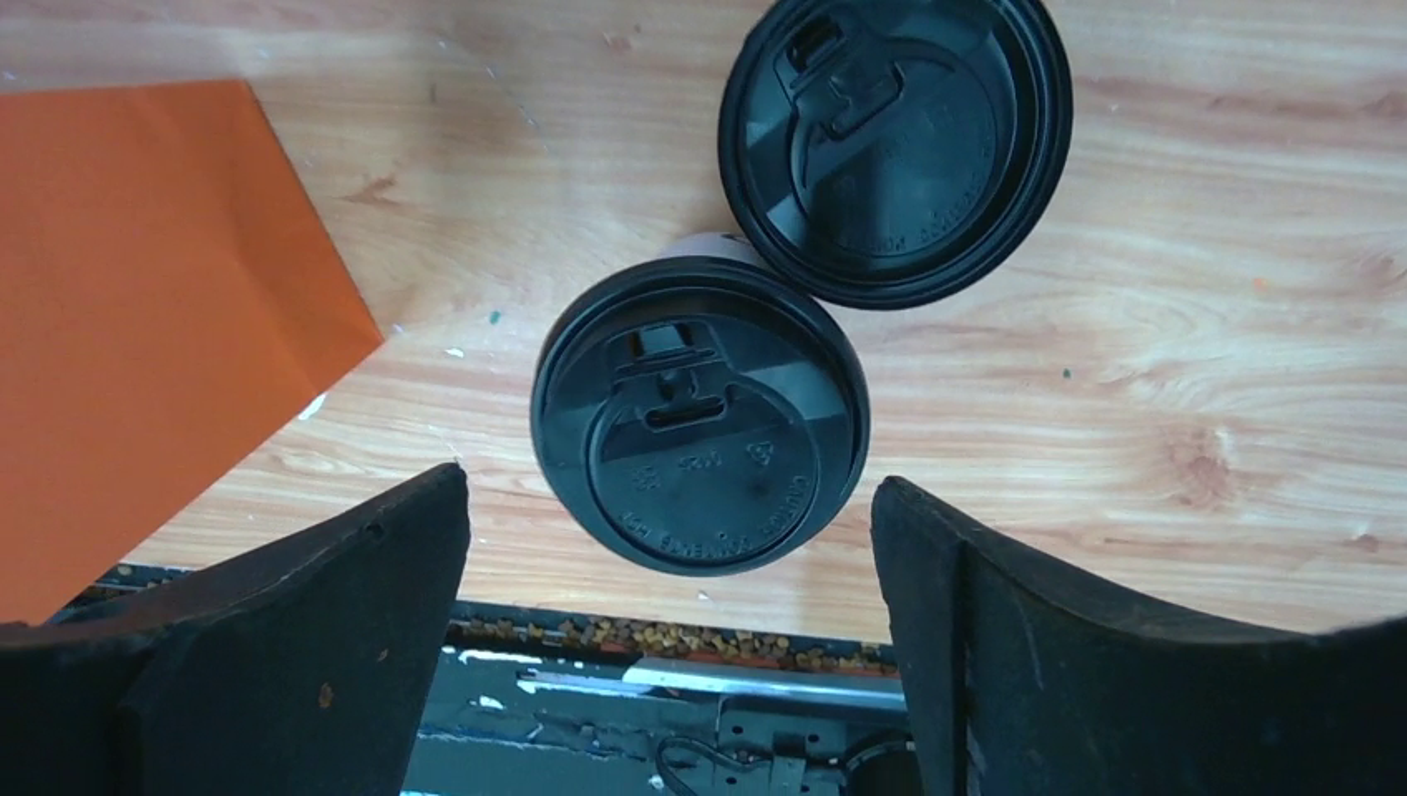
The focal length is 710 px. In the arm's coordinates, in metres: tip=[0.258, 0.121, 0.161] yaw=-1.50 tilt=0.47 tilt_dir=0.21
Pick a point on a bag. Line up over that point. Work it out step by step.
Bag: at (150, 315)
Going straight down, the gripper lands at: (682, 419)
Offset right in the image ≈ -0.153 m
Offset up in the image ≈ 0.018 m
Image right, in the arm's axes = (cos(yaw), sin(yaw)) = (cos(-1.50), sin(-1.50)) = (0.071, -0.997)
Image up, in the arm's axes = (-sin(yaw), cos(yaw)) = (0.997, 0.071)
Move = offset right · image right + offset up · image up = -0.153 · (0.071, -0.997) + 0.018 · (0.997, 0.071) = (0.007, 0.154) m
Target = tip + move = (0.258, 0.121) + (0.007, 0.154) = (0.265, 0.275) m
Distance to move = √(0.007² + 0.154²) = 0.154 m
Lined up already (within 0.02 m)? 0.154 ≥ 0.02, so no
